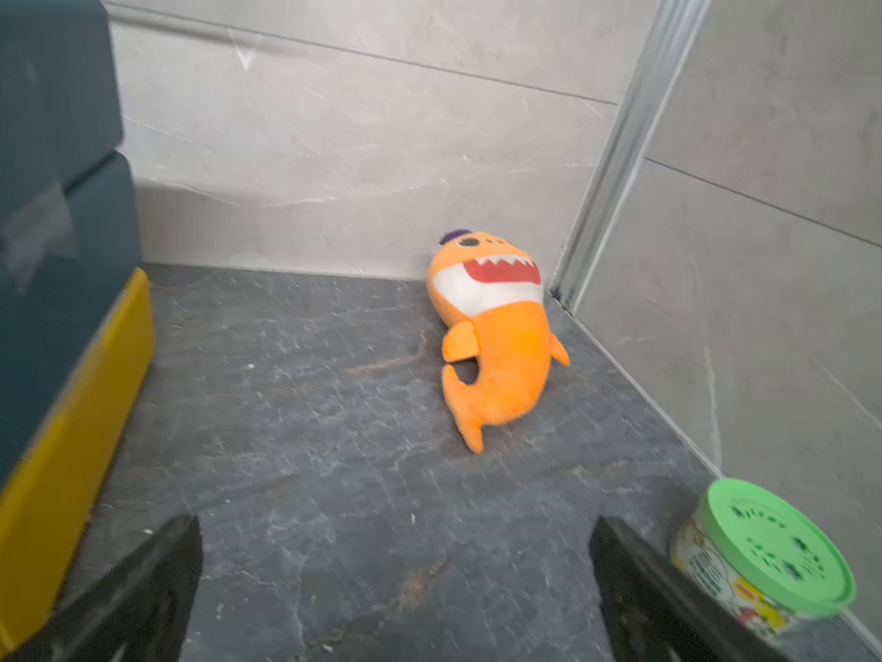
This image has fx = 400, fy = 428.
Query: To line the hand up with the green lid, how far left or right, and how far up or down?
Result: right: 19.9 centimetres; down: 12.6 centimetres
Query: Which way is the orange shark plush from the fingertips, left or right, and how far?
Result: right: 7.4 centimetres
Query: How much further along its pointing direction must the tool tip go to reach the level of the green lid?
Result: about 8.4 centimetres
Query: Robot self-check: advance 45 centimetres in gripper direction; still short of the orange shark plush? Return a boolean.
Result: false
